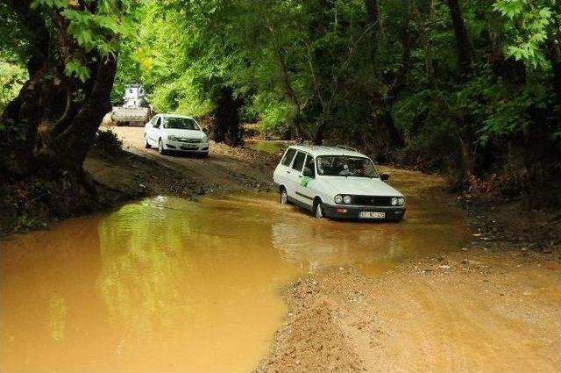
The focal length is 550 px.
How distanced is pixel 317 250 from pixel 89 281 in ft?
13.0

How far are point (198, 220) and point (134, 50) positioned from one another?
589 cm

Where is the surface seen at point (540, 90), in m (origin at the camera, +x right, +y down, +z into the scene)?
(5.73, -2.11, 12.19)

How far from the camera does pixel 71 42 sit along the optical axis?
10695 mm

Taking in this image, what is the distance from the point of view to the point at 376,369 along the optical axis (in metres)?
4.98

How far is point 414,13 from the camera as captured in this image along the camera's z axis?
55.8 feet

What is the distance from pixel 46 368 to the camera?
4.97 m

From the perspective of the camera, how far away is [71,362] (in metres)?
5.06

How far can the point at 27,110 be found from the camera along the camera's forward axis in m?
11.4

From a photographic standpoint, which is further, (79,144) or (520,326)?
(79,144)

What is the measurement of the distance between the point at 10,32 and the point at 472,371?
10.7m

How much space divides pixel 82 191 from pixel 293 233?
16.4ft

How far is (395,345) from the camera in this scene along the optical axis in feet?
18.1

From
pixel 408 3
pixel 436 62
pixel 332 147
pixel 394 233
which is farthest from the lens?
pixel 436 62

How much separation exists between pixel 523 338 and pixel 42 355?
15.8ft

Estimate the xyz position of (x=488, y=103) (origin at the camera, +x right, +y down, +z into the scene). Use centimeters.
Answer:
(551, -220, 1462)

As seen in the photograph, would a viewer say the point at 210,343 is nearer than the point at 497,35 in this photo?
Yes

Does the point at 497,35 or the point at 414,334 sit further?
the point at 497,35

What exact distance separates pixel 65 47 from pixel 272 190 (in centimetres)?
929

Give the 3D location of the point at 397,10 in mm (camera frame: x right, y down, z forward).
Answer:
(4620, -6956, 21828)

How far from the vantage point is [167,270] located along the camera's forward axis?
27.0 ft

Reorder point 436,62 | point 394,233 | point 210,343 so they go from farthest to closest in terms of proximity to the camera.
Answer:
point 436,62
point 394,233
point 210,343

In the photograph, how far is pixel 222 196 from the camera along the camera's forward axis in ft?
54.4
